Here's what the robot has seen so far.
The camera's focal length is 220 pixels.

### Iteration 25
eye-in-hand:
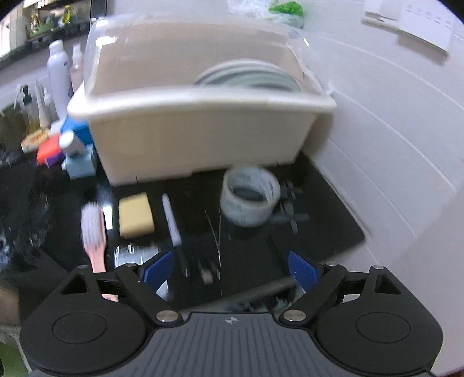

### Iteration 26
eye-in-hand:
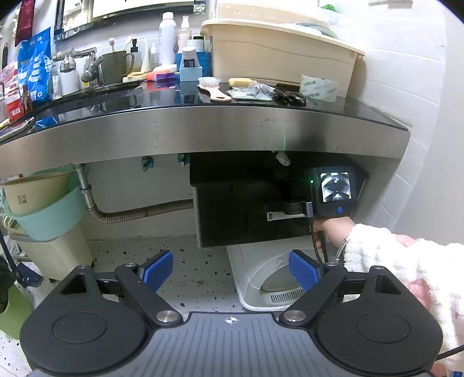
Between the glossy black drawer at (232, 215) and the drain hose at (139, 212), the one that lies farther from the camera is the drain hose.
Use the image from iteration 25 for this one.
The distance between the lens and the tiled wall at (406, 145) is 9.2 inches.
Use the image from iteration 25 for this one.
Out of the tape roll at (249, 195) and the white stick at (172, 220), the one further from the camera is the tape roll.
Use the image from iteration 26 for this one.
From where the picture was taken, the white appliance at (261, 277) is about 24.2 inches away.
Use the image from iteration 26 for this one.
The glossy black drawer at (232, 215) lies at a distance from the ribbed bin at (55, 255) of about 27.8 inches.
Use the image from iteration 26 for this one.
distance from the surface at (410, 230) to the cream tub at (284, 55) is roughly 19.6 inches
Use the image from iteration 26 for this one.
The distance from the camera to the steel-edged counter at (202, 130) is 11.2 inches.
